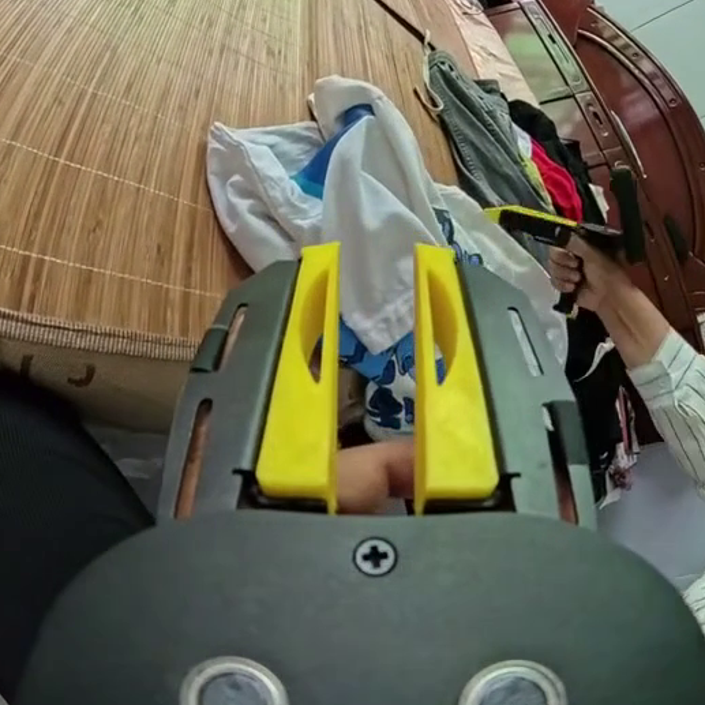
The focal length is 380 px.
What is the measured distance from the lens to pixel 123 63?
238mm

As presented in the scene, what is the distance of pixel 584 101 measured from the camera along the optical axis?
1.19 m

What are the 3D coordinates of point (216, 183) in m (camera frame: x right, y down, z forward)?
(-0.118, -0.136, 0.290)

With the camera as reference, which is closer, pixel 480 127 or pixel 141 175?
pixel 141 175

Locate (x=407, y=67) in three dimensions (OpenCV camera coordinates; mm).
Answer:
(111, -590, 647)

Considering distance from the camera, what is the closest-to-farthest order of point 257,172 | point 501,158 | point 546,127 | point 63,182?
point 63,182 → point 257,172 → point 501,158 → point 546,127

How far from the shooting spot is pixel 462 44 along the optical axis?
1.05 meters

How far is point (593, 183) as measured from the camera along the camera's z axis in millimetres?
1165

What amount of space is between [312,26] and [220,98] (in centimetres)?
28.2

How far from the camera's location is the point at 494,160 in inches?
24.90

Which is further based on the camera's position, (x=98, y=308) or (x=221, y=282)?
(x=221, y=282)

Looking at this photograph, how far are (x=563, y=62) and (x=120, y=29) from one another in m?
1.84

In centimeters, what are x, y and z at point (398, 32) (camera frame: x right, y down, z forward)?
(10.1, -72.8, 67.0)

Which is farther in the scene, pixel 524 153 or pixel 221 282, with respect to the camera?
pixel 524 153

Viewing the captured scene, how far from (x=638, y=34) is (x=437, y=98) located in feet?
5.26

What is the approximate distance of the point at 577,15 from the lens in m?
1.23

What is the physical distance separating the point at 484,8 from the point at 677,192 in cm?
152.9

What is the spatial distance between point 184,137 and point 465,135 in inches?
22.78

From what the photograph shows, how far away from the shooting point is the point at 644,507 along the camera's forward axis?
4.155 feet

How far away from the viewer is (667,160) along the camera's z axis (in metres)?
1.08

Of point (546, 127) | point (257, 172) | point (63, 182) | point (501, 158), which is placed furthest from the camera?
point (546, 127)

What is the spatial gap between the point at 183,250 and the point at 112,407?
0.449 feet

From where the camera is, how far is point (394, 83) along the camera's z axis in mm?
588
